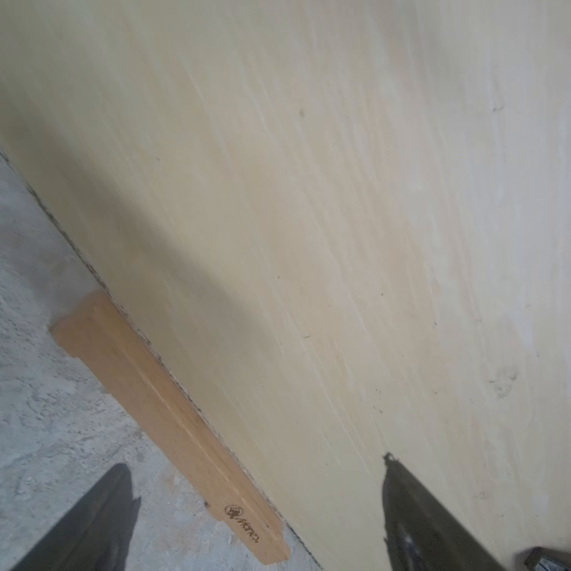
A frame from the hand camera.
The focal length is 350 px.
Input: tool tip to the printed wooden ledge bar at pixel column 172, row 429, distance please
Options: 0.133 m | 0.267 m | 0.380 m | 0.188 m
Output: 0.133 m
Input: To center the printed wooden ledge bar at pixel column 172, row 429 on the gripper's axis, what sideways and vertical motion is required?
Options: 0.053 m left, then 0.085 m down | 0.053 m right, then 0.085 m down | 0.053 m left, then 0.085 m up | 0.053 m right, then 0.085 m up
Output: 0.053 m left, then 0.085 m down
